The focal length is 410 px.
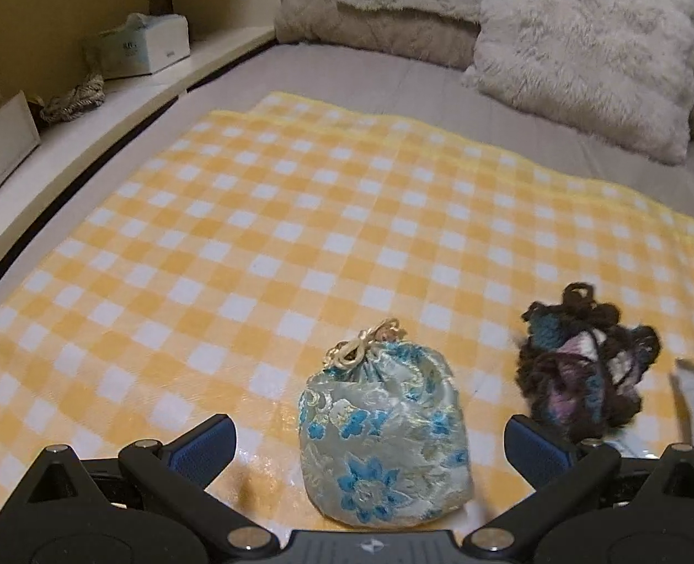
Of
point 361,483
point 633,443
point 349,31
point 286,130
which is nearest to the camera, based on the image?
point 361,483

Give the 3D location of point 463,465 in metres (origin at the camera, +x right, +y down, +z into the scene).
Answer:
(0.046, 0.073, 0.149)

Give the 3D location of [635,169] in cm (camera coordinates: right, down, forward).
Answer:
(36.6, -15.6, 42.1)

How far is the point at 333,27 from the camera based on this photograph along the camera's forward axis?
614 mm

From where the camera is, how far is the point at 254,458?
18.0 centimetres

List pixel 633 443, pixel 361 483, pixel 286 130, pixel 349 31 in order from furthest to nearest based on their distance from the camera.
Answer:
pixel 349 31, pixel 286 130, pixel 633 443, pixel 361 483

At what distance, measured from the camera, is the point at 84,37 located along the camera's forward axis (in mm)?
485

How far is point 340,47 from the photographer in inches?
25.24

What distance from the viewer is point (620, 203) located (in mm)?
351

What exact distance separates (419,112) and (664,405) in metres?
0.41

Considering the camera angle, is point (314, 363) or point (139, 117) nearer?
point (314, 363)

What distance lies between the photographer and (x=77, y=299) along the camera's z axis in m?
0.23

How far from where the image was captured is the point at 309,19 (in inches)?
24.02

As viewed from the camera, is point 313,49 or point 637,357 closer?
point 637,357

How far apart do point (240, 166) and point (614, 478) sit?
353mm

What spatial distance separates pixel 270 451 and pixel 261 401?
2.8 centimetres

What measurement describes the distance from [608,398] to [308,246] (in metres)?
0.21

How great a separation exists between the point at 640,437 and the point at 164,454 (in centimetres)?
25.3

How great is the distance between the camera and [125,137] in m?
0.39

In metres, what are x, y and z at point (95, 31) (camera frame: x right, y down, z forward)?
(-0.431, -0.438, 0.509)

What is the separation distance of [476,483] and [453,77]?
598mm

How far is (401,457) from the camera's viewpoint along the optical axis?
0.500 ft

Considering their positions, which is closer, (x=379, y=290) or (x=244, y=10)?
(x=379, y=290)
